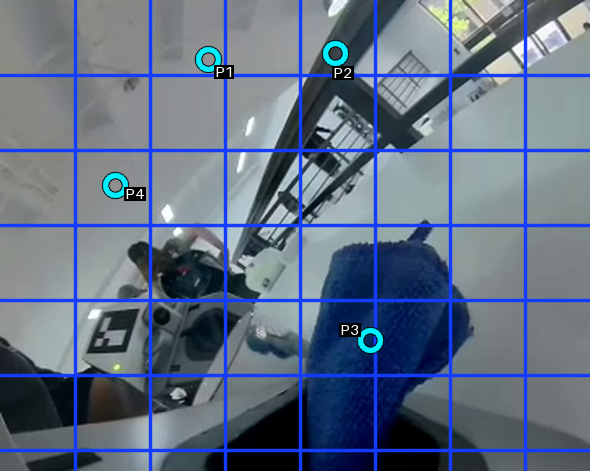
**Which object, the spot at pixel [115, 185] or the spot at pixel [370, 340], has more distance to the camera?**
The spot at pixel [115, 185]

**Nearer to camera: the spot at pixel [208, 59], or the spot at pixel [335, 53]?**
The spot at pixel [335, 53]

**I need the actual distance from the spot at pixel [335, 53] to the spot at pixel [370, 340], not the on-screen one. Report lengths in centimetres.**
60.8 centimeters

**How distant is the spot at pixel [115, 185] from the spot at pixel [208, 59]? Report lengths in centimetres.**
236.2 centimeters

